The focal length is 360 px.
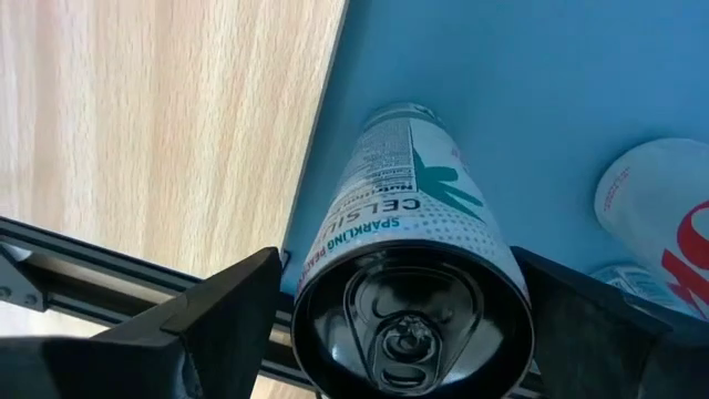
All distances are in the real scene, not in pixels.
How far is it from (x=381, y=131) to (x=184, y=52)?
0.317 feet

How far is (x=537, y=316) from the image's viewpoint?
0.087m

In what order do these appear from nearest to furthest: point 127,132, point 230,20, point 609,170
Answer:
1. point 230,20
2. point 127,132
3. point 609,170

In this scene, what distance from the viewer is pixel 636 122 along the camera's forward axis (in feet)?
0.640

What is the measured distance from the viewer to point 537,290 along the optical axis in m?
0.087

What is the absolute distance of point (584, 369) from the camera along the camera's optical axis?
0.072m

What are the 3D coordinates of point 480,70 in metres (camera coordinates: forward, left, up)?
(0.194, -0.066, 0.072)

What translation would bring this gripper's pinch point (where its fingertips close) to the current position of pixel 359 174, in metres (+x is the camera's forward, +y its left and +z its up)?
(0.002, 0.010, 0.028)

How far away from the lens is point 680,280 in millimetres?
141

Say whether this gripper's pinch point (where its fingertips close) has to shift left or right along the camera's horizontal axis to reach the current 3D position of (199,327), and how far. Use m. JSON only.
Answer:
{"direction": "left", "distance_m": 0.038}

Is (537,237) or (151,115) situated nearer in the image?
(151,115)

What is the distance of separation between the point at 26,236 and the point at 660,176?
375mm

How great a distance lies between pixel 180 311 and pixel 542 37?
0.206m

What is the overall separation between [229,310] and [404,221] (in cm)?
4.1

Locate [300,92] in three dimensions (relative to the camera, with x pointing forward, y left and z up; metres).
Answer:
(0.164, 0.026, 0.051)

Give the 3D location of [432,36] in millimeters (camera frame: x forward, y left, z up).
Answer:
(190, -40, 89)

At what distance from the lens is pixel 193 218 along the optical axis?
0.190m

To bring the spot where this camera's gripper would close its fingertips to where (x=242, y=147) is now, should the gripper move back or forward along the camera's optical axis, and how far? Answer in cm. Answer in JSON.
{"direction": "forward", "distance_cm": 6.5}

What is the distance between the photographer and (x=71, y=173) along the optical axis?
0.613ft

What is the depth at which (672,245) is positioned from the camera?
0.146 m

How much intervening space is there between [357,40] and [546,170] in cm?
13.1

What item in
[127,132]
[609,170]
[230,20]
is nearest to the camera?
[230,20]

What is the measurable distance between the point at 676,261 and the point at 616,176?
0.069m

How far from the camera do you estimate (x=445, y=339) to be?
0.077 metres

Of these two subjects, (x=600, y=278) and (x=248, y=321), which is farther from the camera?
(x=600, y=278)

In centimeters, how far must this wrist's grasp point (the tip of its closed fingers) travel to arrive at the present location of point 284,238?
9.7

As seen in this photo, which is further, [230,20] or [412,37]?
[412,37]
